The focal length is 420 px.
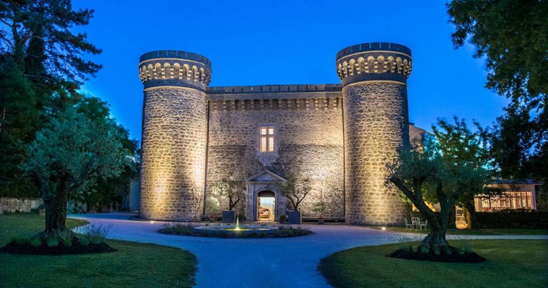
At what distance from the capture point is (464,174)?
39.0ft

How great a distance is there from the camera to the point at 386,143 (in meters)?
23.3

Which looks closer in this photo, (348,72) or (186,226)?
(186,226)

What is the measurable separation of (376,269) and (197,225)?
12500 millimetres

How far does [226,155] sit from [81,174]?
1566cm

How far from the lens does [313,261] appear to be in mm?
9680

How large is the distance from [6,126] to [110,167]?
9.55 meters

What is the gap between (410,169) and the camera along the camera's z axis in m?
11.8

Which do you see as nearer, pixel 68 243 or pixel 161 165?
pixel 68 243

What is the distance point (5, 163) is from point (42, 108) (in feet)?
9.61

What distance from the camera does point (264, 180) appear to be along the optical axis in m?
25.5

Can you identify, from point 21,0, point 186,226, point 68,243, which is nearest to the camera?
point 68,243

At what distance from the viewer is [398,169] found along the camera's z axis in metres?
12.1

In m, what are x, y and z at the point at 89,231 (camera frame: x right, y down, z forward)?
(-5.24, 2.48, 11.88)

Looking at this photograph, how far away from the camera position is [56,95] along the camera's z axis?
687 inches

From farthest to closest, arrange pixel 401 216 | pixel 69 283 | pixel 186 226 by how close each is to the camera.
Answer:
1. pixel 401 216
2. pixel 186 226
3. pixel 69 283

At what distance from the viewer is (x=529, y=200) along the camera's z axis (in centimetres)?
3058

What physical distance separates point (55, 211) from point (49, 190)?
2.16 feet

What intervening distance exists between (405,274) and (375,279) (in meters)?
0.81

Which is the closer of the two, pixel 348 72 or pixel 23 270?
pixel 23 270

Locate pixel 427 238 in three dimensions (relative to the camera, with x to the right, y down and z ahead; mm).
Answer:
(3942, 2427, 10797)

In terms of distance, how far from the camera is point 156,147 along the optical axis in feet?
82.1

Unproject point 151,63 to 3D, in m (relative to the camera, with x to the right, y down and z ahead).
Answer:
(-7.47, -4.92, 25.67)
